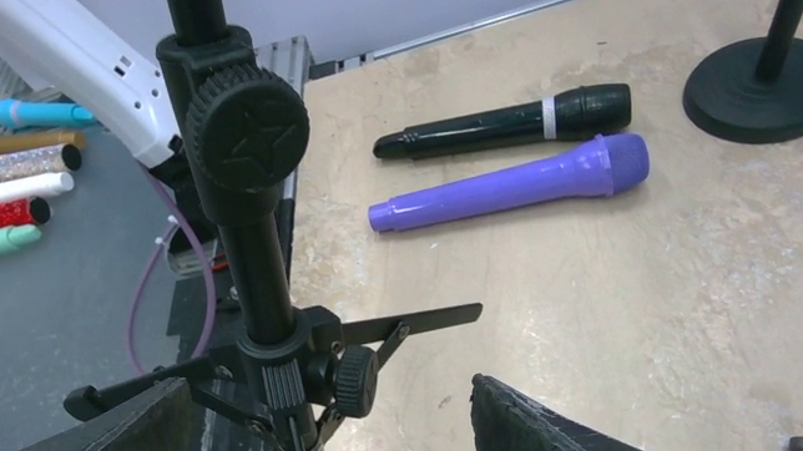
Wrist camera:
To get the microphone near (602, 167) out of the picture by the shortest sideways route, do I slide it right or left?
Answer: Right
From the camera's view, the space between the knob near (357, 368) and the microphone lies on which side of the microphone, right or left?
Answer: Left
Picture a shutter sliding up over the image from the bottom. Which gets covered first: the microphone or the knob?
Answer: The knob
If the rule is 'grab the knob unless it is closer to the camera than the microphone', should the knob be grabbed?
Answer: No
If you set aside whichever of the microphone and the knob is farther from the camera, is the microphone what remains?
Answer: No
